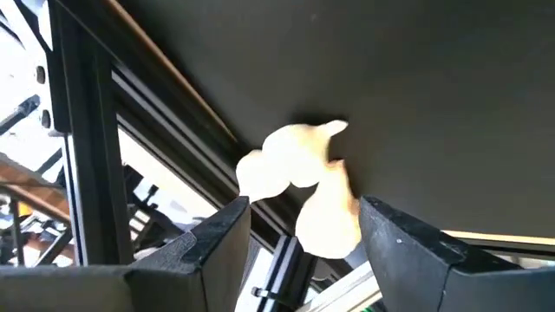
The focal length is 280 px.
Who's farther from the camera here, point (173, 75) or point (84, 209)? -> point (173, 75)
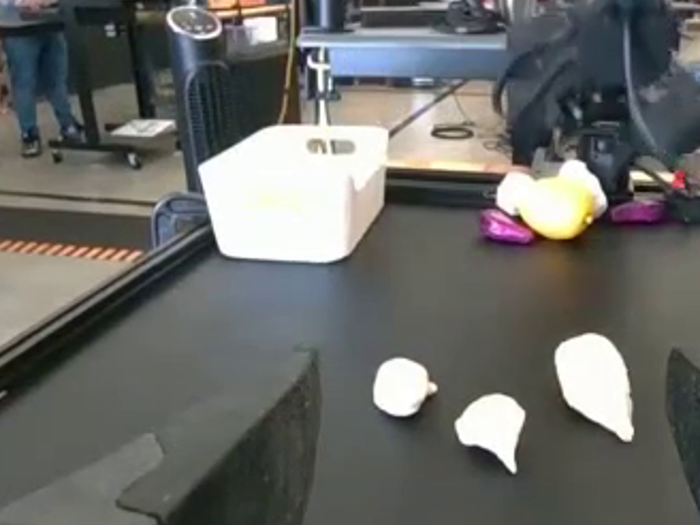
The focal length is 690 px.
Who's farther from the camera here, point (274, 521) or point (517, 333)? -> point (517, 333)
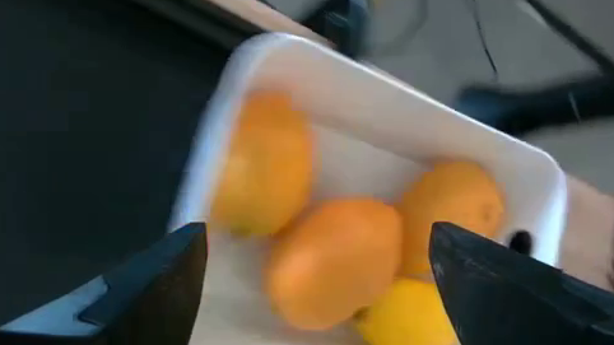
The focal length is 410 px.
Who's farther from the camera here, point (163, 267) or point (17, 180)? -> point (17, 180)
